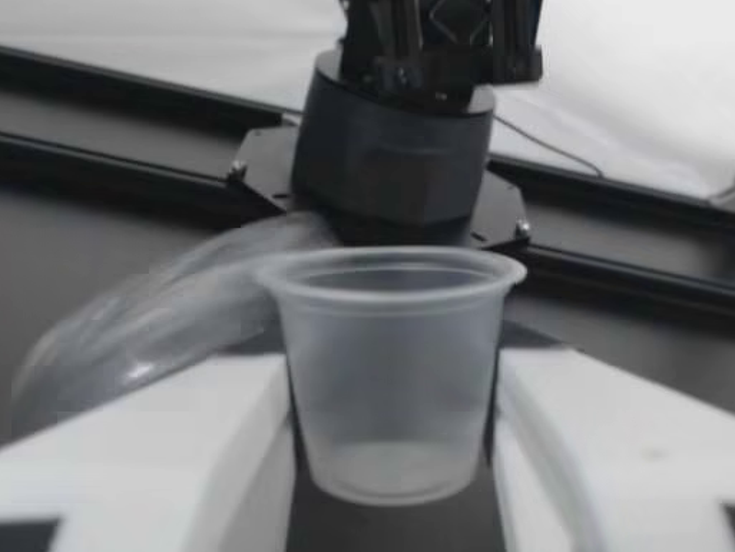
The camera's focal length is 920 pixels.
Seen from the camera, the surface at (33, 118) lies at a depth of 65 centimeters.
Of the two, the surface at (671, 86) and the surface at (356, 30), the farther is the surface at (671, 86).
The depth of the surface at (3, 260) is 48 centimeters.
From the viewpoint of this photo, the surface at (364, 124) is 54 centimeters away.
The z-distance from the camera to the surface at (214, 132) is 70 centimeters.
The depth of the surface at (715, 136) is 85 centimeters.
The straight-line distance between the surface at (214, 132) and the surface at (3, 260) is 25 centimeters.
